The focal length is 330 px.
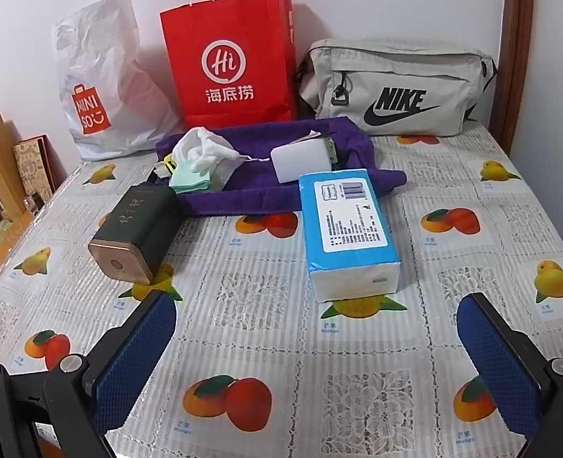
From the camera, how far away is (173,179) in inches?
18.56

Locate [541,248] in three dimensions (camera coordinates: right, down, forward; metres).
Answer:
(0.337, 0.034, 0.338)

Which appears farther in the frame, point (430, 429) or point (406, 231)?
point (406, 231)

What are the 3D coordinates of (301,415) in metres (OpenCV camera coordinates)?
(0.013, 0.162, 0.254)

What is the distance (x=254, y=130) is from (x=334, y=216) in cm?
30.9

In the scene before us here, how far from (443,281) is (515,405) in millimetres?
300

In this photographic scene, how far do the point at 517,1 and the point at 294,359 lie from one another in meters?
0.777

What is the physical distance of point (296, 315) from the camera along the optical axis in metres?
0.333

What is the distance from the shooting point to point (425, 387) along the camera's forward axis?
253 mm

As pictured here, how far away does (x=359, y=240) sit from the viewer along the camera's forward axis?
1.055 ft

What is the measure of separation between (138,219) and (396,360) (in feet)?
1.061

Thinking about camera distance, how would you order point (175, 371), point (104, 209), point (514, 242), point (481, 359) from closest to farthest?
point (481, 359) → point (175, 371) → point (514, 242) → point (104, 209)

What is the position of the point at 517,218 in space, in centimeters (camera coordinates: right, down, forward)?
(33.1, -0.7, 38.3)

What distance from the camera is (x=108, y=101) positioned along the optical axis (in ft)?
1.719

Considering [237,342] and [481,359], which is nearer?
[481,359]

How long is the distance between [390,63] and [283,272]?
0.411 meters

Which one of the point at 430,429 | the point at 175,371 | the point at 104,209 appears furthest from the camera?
the point at 104,209

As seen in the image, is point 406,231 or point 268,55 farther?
point 268,55

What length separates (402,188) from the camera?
46.4cm

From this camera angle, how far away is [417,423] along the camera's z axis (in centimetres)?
23.0

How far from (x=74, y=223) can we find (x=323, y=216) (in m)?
0.429

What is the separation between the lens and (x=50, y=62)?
2.156 feet

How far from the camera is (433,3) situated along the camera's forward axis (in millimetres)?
520
